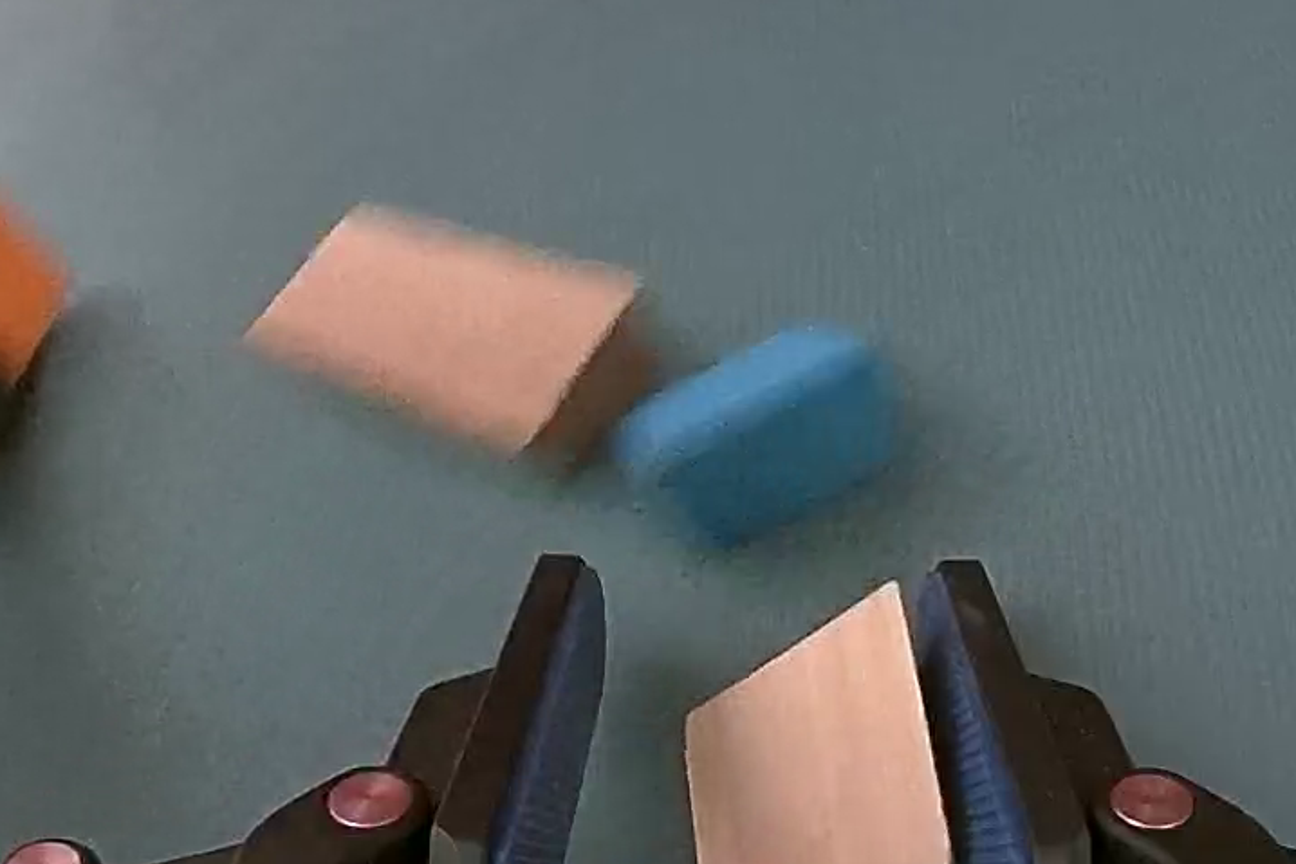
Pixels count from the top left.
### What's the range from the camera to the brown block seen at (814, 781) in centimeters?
Maybe 10.1 cm.

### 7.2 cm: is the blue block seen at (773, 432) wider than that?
No.

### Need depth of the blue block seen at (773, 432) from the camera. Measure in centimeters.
13.0 cm or so.

